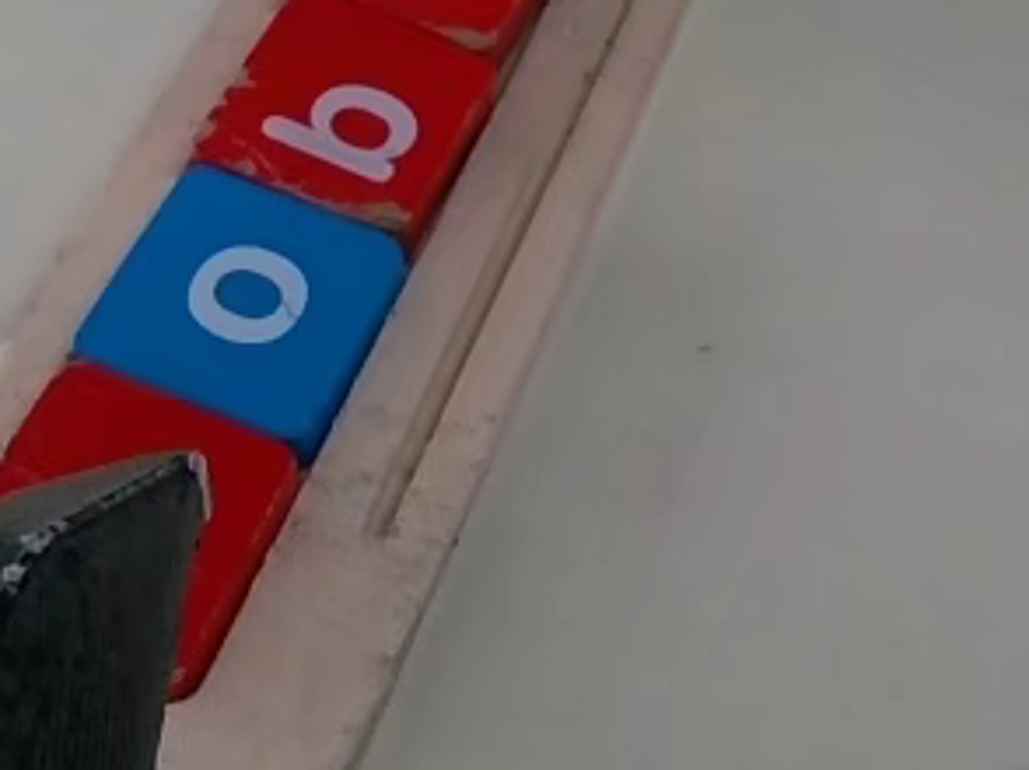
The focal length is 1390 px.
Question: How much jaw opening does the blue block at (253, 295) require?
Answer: 3.1 cm or so.

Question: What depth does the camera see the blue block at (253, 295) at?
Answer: Roughly 16.8 cm from the viewpoint.

